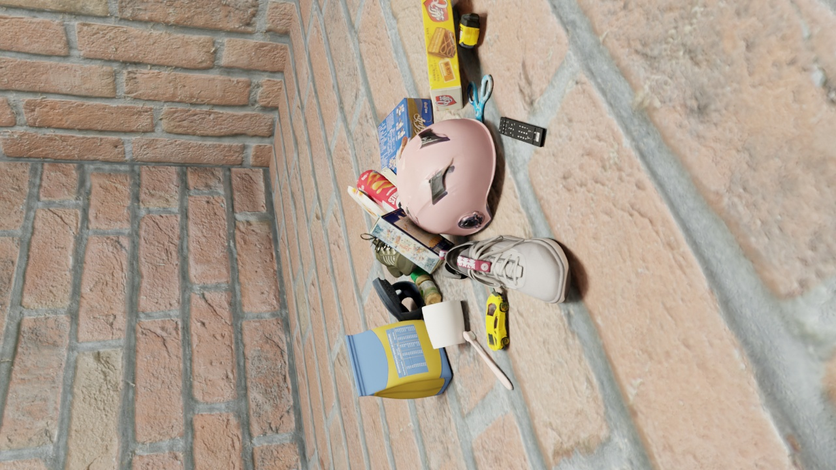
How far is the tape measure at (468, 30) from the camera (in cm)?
115.8
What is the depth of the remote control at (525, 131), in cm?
102.0
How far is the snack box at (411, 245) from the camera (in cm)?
120.3
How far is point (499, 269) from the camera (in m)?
0.917
